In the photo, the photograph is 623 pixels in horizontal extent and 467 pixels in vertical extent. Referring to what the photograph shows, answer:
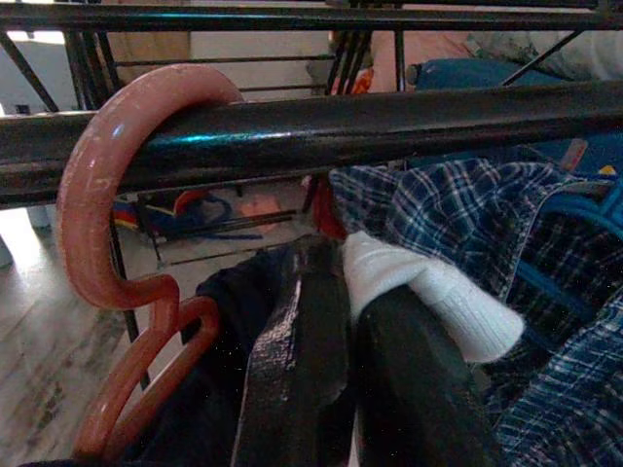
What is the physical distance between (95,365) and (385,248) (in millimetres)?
1100

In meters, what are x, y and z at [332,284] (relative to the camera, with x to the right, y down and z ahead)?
(0.003, 0.010, 0.072)

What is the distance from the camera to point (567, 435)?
0.194 meters

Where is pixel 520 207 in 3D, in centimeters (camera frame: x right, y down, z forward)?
(8.9, -1.0, 17.2)

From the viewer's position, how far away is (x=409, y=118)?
0.104 metres

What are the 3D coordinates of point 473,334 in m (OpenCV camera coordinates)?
(0.027, 0.018, 0.068)

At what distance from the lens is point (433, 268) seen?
6.9 centimetres

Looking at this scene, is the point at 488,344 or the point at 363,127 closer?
the point at 488,344

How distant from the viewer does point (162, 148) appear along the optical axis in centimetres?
7.9

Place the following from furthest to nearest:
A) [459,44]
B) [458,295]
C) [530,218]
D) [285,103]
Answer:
[459,44] → [530,218] → [285,103] → [458,295]

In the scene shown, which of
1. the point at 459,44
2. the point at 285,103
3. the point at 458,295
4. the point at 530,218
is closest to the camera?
the point at 458,295

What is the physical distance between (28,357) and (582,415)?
117.6cm

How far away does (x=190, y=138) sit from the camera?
0.082 meters

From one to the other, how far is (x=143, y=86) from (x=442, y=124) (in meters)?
0.074

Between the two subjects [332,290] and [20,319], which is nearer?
[332,290]

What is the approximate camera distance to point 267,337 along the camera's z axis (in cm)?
6.4

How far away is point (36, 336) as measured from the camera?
3.388ft

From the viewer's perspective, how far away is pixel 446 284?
0.221ft

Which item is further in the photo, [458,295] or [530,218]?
[530,218]

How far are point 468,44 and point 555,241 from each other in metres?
0.983

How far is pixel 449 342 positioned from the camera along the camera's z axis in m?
0.063

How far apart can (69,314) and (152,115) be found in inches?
48.39
